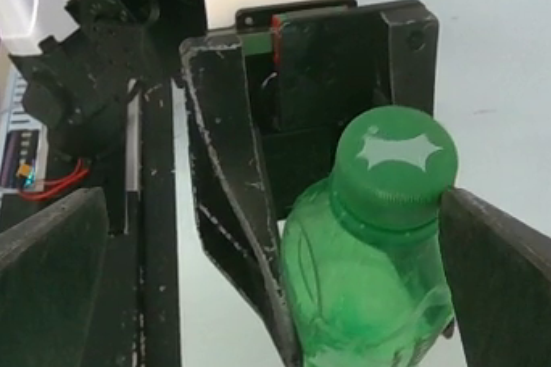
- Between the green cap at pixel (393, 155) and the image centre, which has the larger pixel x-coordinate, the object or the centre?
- the object
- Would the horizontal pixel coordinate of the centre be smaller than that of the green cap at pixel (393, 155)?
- yes
